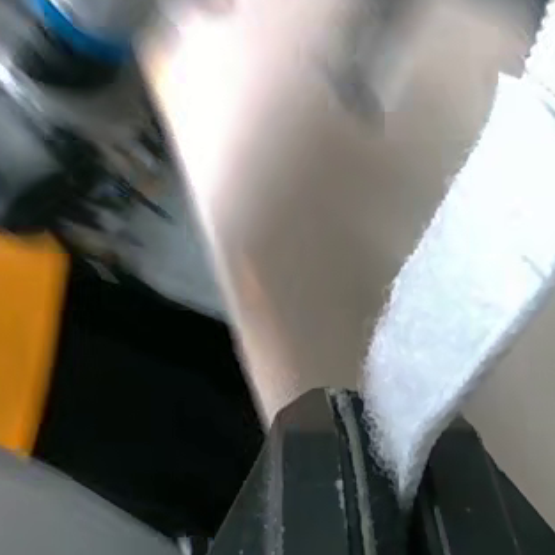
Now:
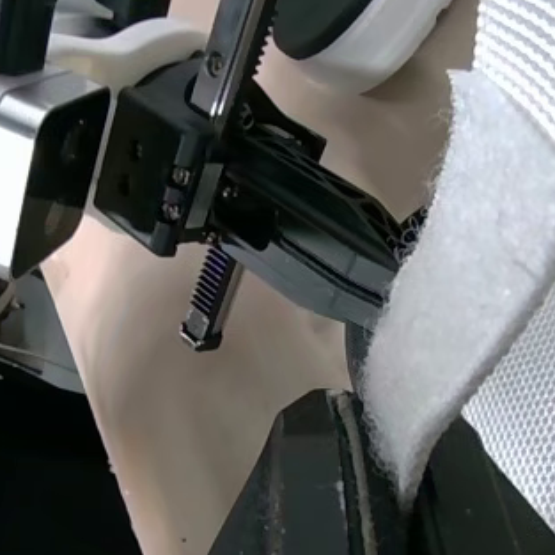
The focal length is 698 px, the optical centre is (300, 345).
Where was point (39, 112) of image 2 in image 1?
out of view
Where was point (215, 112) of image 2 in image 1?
out of view
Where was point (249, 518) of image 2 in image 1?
on the gripper
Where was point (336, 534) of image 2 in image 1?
on the gripper
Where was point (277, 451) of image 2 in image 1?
on the gripper
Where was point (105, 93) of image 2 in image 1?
out of view
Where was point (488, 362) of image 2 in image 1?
on the gripper
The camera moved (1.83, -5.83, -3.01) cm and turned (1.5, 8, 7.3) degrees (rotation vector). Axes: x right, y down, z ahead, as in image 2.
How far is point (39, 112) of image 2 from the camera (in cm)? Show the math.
Same point in image 1: out of view, so can't triangulate
Estimated depth ≈ 14.0 cm
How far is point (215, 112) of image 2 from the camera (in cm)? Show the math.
Same point in image 1: out of view, so can't triangulate
Estimated depth ≈ 17.7 cm
